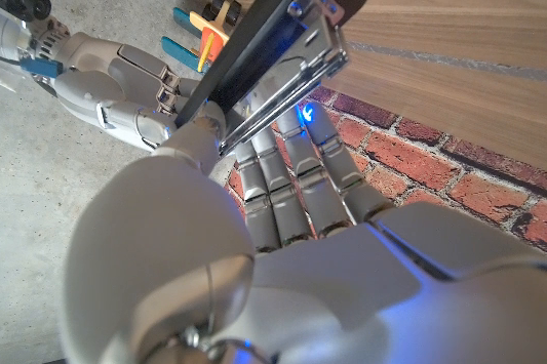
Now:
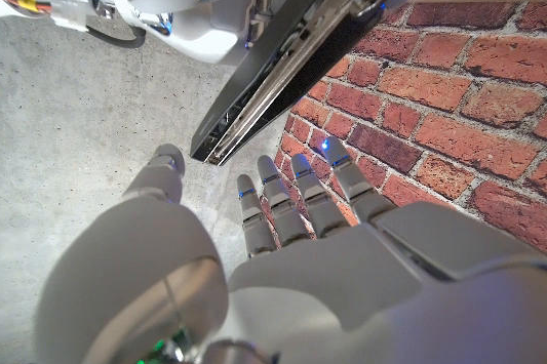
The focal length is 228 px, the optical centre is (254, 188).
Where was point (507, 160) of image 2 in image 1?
hidden
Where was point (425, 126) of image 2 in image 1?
hidden
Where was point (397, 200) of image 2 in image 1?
hidden
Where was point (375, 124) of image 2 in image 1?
hidden
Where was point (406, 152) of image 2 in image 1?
hidden
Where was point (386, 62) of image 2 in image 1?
hidden
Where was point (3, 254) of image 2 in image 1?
out of view
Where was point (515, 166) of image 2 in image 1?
hidden
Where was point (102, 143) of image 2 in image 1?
[37, 147]
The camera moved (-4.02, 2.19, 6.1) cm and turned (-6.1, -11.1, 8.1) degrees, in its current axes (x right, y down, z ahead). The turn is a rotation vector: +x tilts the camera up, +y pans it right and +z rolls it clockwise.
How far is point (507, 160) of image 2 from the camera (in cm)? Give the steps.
Same point in image 1: hidden, so can't triangulate
Estimated depth ~ 38.8 cm
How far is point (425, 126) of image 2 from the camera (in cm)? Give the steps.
Same point in image 1: hidden, so can't triangulate
Estimated depth ~ 49.1 cm
